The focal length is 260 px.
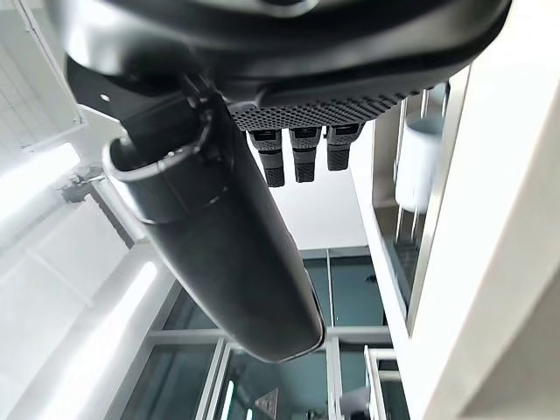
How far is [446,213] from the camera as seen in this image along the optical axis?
0.241 m

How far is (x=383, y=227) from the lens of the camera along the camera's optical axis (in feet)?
2.027

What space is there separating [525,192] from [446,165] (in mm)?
76

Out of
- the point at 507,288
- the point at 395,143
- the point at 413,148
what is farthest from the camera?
the point at 395,143

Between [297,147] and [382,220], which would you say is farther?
[382,220]

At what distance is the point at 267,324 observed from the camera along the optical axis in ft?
0.253

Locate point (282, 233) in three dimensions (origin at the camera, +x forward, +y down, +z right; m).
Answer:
(0.070, 0.004, 0.001)

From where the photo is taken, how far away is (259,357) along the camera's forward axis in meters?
0.089

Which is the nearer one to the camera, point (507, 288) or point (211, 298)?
point (211, 298)

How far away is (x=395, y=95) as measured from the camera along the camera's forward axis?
0.063m

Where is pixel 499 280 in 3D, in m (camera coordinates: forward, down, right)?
(0.206, 0.049, 0.172)

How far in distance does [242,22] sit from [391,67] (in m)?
0.029

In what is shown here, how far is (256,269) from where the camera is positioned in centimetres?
6.7

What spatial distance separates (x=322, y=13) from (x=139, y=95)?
3.5 centimetres

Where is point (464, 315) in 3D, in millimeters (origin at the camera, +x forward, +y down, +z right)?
(236, 87, 166)

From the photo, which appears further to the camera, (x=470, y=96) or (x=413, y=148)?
(x=413, y=148)

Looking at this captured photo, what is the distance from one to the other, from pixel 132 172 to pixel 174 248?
0.019 metres

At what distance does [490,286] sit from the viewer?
8.31 inches

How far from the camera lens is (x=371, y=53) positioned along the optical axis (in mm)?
48

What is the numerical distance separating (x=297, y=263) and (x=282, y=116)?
46 mm

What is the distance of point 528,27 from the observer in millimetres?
121

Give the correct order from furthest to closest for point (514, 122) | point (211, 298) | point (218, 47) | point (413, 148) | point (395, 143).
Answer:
point (395, 143)
point (413, 148)
point (514, 122)
point (211, 298)
point (218, 47)

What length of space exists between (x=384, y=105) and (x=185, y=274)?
67 mm
